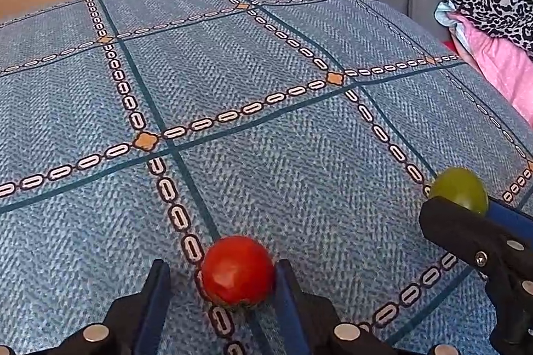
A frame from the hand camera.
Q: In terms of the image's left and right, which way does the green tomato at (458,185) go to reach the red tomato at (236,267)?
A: left
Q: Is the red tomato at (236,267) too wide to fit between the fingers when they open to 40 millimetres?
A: nope
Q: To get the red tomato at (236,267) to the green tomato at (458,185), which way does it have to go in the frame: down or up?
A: up
